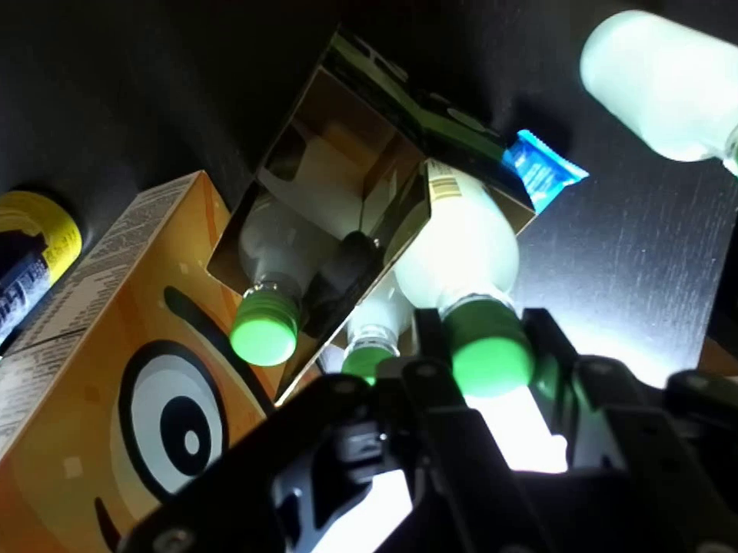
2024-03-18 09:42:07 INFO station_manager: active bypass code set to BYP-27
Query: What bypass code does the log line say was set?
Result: The bypass code was set to BYP-27.
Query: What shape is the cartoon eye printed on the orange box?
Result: Oval
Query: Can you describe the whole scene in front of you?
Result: A dark tabletop holds an open cardboard carrier with pale, green-capped bottles in it, and my black gripper reaches in from the bottom of the view. An orange box with a cartoon face stands to the left, near a container with a yellow end. A small blue packet lies beside the carrier, and another pale bottle lies at the upper right.
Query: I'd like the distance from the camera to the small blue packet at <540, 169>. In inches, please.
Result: ~13.3 inches
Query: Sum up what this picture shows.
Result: It shows a black gripper at a carton of pale bottles with green caps on a dark surface, with an orange cartoon-face box and a few other items around it.
